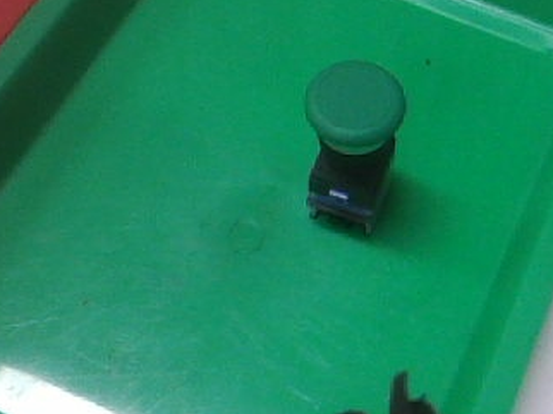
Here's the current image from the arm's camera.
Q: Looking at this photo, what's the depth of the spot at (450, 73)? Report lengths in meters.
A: 0.408
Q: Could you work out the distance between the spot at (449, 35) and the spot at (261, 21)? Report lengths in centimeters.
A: 9.3
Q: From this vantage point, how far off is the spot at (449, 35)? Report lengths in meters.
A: 0.419
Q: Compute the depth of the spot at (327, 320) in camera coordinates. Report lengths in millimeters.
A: 349
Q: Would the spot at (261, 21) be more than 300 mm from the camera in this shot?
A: Yes
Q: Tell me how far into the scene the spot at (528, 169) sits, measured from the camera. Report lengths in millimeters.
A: 381
